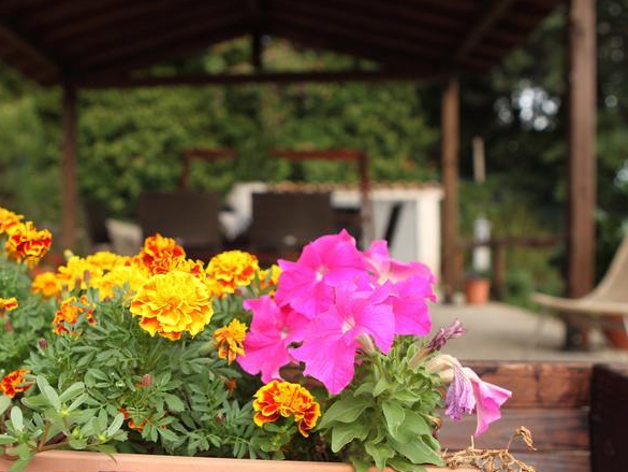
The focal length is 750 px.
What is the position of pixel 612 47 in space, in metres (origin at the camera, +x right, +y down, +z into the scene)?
(4.81, -3.04, 12.68)

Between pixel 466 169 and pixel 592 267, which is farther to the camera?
pixel 466 169

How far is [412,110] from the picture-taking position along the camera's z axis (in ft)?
37.2

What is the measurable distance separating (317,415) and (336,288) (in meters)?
0.12

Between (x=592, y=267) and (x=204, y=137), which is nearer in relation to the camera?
(x=592, y=267)

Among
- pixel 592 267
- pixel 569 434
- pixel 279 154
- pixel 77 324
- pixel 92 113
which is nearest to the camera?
pixel 77 324

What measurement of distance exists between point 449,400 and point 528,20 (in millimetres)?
5589

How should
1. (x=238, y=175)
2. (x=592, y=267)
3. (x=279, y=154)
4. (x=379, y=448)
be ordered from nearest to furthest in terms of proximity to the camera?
(x=379, y=448), (x=592, y=267), (x=279, y=154), (x=238, y=175)

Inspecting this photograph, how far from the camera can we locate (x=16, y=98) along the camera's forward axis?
11.0 m

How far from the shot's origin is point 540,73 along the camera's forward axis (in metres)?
12.2

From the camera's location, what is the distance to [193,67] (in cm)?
1069

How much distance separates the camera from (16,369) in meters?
0.91

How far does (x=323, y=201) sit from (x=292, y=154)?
764mm

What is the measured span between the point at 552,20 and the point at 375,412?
11904 millimetres

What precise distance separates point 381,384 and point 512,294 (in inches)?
332

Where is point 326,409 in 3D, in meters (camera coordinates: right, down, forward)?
(0.01, 0.18, 0.76)

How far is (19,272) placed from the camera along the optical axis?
978mm

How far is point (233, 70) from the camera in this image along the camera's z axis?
1063cm

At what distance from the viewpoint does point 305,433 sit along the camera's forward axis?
2.36ft

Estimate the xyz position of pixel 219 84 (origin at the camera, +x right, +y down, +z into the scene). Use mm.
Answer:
(-885, -1409, 7010)

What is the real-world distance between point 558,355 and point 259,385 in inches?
130

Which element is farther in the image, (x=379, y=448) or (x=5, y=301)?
(x=5, y=301)

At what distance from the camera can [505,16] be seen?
5.89 m
